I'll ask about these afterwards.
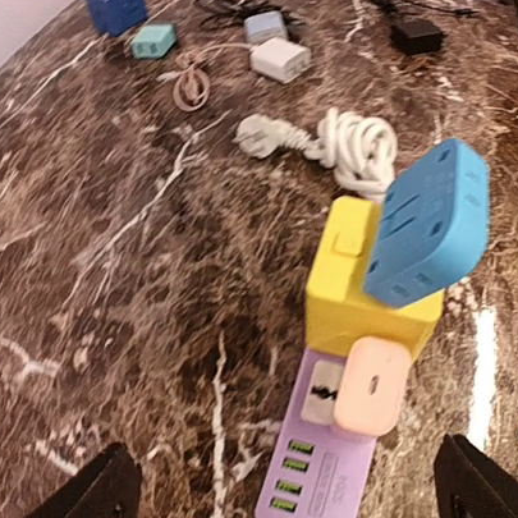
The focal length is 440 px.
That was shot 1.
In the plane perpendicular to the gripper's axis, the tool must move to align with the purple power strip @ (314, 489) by one inch to the right and four inches down.
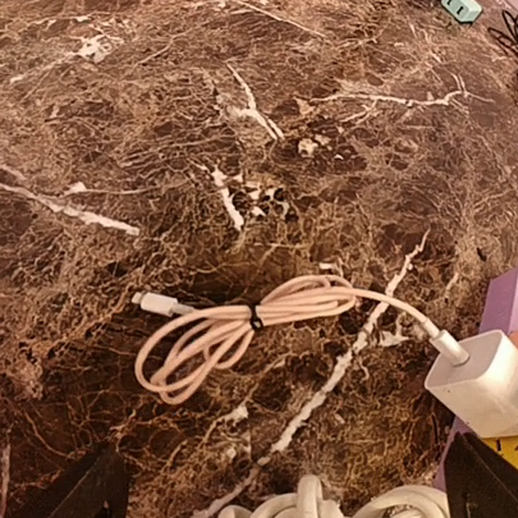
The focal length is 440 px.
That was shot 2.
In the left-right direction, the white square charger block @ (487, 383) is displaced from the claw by three inches to the right.
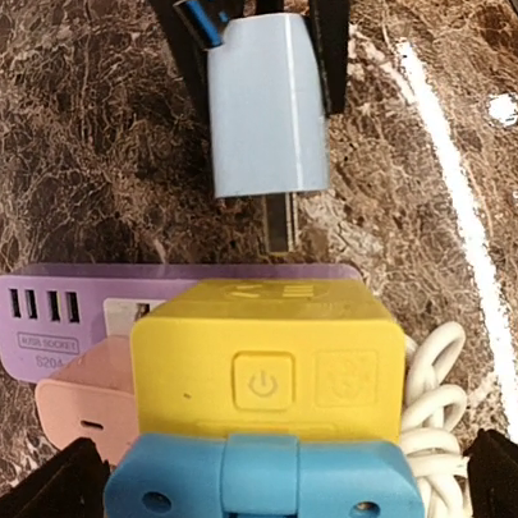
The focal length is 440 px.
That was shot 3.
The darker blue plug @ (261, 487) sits one inch from the gripper's fingertips.
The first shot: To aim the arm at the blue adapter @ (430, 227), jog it two inches to the right and one inch up.
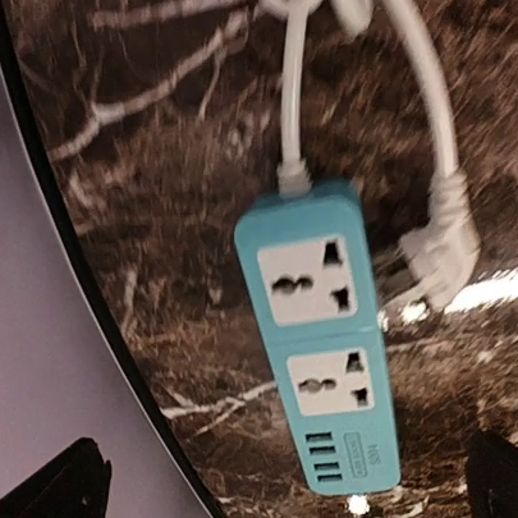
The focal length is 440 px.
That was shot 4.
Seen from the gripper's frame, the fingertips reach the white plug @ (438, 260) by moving two inches to the right, one inch up and three inches forward.
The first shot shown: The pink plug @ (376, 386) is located four inches from the end effector's fingertips.
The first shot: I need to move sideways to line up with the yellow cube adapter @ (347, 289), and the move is one inch to the right.
